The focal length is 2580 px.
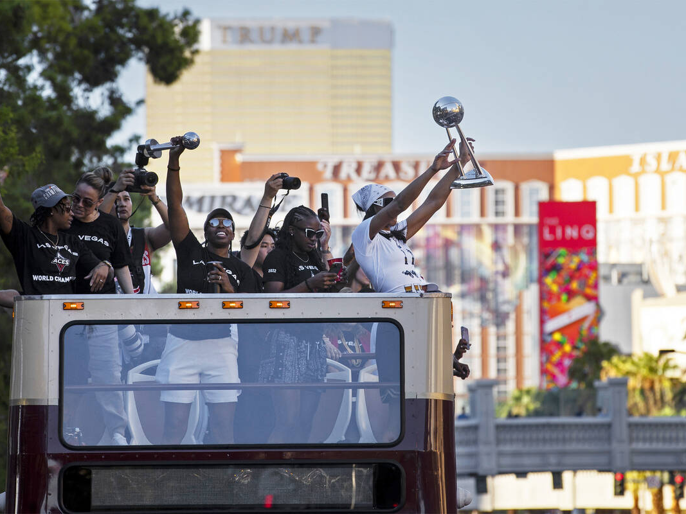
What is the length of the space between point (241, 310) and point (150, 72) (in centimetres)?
4170

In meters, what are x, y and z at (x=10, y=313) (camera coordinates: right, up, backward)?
(-5.43, -0.92, -42.08)

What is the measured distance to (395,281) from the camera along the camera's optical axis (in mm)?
13618

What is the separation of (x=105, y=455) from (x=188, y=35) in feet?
137

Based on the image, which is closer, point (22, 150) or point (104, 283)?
point (104, 283)

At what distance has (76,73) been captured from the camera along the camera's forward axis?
5192 cm

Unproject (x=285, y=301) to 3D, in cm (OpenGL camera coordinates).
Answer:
(-28, -21, -1248)

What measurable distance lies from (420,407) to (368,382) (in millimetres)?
277

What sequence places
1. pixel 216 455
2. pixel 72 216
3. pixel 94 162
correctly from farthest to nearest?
pixel 94 162 → pixel 72 216 → pixel 216 455

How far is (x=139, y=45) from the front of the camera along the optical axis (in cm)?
5208

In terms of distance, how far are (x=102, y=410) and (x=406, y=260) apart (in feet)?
7.51

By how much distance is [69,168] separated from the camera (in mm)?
48862

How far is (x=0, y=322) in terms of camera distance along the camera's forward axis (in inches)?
1606

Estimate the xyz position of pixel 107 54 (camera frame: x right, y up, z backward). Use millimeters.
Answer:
(-4704, 4031, -51332)

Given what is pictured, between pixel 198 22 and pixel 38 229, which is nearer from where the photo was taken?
pixel 38 229

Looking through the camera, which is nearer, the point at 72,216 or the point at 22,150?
the point at 72,216

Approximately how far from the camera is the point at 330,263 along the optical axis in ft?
51.0

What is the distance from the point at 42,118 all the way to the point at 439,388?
31601mm

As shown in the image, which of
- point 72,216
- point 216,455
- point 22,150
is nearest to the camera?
point 216,455

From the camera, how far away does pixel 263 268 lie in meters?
15.4

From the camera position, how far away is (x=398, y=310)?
41.1 feet

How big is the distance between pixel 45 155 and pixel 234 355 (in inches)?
1340

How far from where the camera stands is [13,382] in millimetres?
12418
